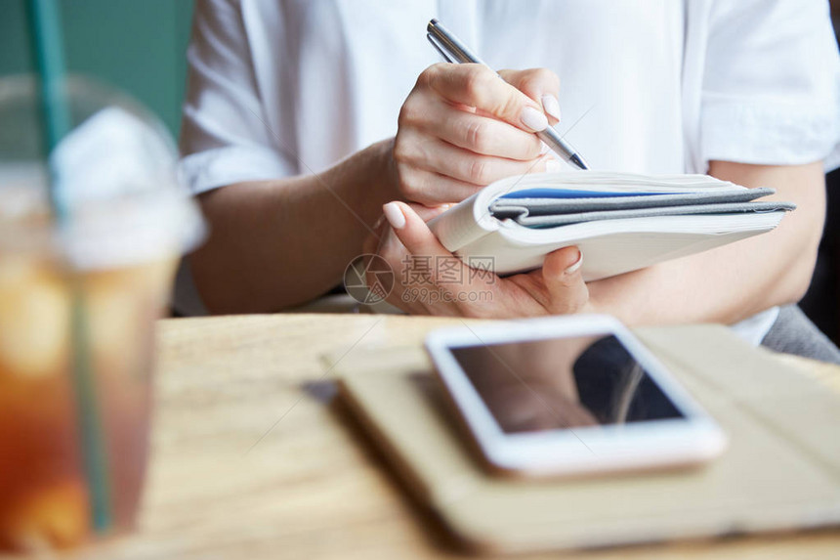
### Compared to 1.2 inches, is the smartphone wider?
yes

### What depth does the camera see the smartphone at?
~15.6 inches

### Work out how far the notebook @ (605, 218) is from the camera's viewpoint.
~21.6 inches

